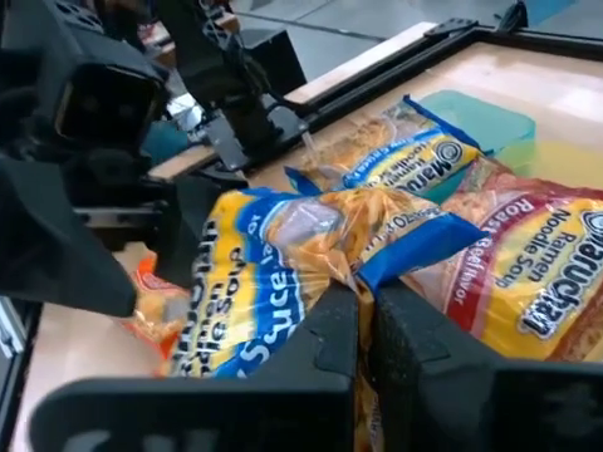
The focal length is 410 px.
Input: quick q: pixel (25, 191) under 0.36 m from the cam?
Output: Yes
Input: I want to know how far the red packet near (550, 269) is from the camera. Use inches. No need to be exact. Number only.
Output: 8
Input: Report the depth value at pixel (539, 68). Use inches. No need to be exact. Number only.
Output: 20
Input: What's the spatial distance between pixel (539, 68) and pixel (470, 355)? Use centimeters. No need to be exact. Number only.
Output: 56
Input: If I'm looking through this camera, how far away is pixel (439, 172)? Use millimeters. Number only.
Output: 313
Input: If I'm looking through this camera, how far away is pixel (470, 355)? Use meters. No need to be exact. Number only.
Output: 0.06
